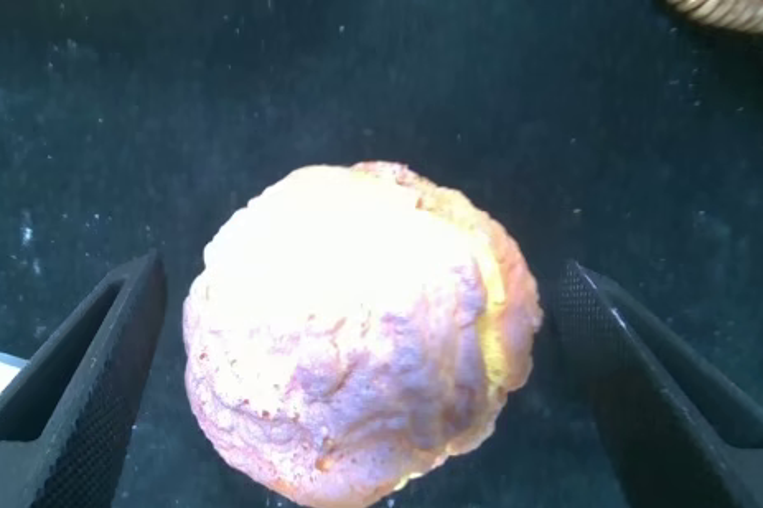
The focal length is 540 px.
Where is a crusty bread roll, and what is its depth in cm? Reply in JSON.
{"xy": [365, 314], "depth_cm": 8.7}
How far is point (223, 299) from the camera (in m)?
0.097
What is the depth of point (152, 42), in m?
0.132
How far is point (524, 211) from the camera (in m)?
0.137
